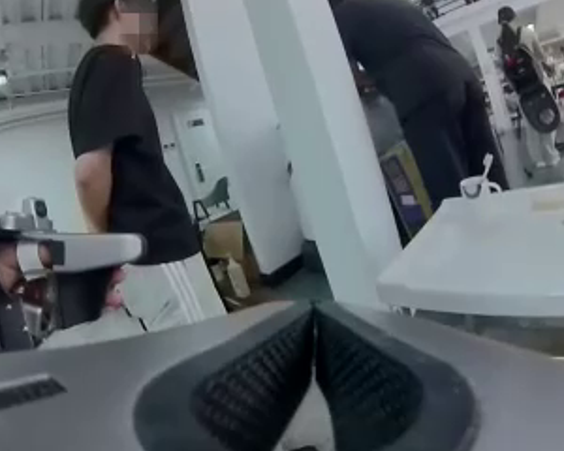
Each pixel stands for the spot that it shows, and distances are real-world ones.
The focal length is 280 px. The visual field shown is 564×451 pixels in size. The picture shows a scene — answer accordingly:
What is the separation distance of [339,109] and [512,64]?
88.24 inches

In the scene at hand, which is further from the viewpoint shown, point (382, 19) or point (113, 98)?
point (382, 19)

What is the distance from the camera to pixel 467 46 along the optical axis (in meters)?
4.068

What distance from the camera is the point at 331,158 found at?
2.809 feet

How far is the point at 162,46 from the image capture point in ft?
8.237

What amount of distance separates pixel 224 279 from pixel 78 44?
9.259 ft

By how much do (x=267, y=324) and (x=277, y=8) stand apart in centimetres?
98.6

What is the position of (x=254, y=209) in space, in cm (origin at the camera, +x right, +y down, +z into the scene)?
(-17.4, -9.8, 181.7)

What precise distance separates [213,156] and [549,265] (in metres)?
4.416

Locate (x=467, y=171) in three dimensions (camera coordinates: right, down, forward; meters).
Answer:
(0.684, -0.175, 0.905)

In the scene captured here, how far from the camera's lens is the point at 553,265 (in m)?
0.392

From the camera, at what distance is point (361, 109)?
3.094 ft

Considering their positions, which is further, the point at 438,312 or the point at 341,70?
the point at 341,70

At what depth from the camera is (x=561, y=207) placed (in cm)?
50.8

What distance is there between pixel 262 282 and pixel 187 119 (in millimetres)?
3227

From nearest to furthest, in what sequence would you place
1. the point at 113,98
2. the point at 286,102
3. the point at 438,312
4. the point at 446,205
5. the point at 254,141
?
the point at 438,312, the point at 113,98, the point at 446,205, the point at 286,102, the point at 254,141

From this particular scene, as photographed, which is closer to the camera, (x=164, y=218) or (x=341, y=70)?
(x=164, y=218)

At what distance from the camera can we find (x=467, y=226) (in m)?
0.647

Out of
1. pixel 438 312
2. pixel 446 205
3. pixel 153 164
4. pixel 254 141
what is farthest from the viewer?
pixel 254 141

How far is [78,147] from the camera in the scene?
602mm

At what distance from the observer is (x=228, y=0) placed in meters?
1.588

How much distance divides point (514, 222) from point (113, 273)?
0.792 meters

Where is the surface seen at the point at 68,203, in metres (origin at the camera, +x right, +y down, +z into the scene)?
(-2.637, -0.154, 3.168)
